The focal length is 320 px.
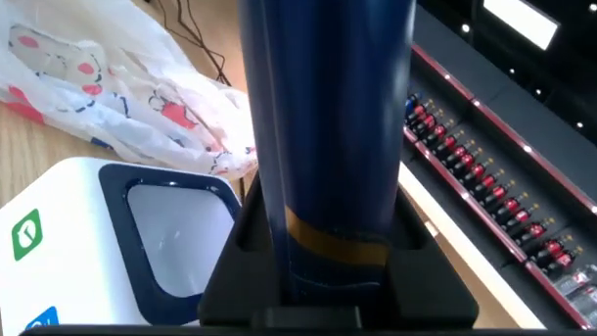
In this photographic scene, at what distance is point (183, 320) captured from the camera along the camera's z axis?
0.127 metres

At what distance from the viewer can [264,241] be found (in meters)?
0.082

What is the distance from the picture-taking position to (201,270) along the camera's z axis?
0.502 feet

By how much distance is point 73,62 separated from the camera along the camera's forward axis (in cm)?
28.2

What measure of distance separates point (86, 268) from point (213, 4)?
2.600 ft

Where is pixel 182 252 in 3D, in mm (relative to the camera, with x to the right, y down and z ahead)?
(-56, 41, 153)

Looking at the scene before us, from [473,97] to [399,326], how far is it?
2.102 metres

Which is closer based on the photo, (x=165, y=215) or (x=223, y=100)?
(x=165, y=215)

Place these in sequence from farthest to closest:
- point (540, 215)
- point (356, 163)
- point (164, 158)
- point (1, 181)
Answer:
point (540, 215) → point (164, 158) → point (1, 181) → point (356, 163)

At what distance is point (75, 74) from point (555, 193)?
205.9 cm

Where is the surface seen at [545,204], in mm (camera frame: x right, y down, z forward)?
(1286, 189, 1649)

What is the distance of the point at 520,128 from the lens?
1.852m

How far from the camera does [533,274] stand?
1589 millimetres

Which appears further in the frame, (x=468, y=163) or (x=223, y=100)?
(x=468, y=163)

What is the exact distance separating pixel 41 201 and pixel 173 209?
56 mm

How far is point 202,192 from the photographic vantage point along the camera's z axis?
0.195 metres

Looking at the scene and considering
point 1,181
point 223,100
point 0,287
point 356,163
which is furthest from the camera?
point 223,100

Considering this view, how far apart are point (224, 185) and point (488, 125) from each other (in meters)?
1.975

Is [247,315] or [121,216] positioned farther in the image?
[121,216]

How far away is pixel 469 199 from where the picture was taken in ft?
5.769

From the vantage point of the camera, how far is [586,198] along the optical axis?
5.025 feet

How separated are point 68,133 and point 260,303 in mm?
236

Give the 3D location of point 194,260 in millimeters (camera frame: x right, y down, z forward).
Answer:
(-51, 45, 154)
